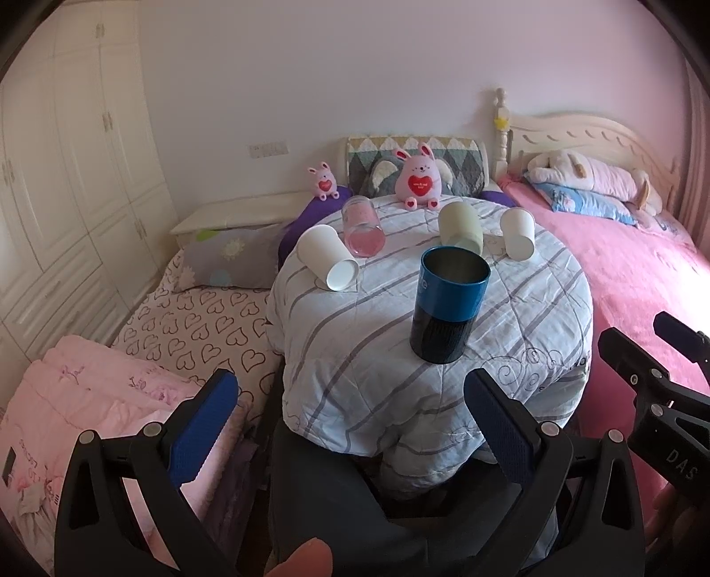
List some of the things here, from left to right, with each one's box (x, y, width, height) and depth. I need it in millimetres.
gray floral pillow: [174, 224, 110, 68]; 1137 mm
white paper cup: [296, 225, 63, 66]; 379 mm
pink bunny toy: [308, 162, 31, 39]; 1091 mm
pink transparent cup: [342, 196, 44, 62]; 435 mm
gray floral pillow: [360, 154, 105, 44]; 1131 mm
pink bunny toy: [394, 143, 48, 67]; 584 mm
blue black tumbler: [410, 246, 80, 118]; 259 mm
white paper cup: [438, 201, 45, 54]; 400 mm
white paper cup: [500, 208, 35, 53]; 394 mm

